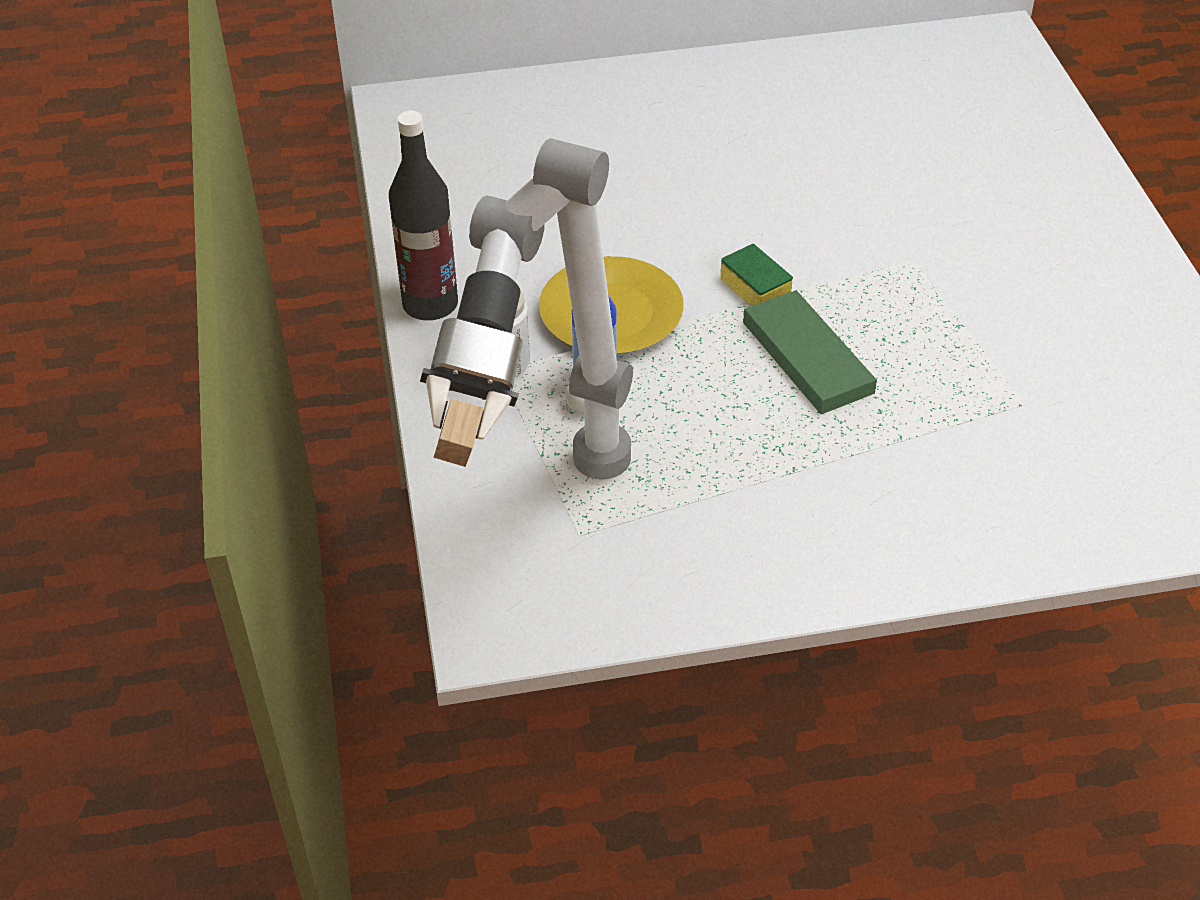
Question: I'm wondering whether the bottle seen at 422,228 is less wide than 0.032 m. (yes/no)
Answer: no

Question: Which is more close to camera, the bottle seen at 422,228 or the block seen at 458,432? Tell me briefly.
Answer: The block, I think.

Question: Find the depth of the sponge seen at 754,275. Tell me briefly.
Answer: 2.23 m, roughly.

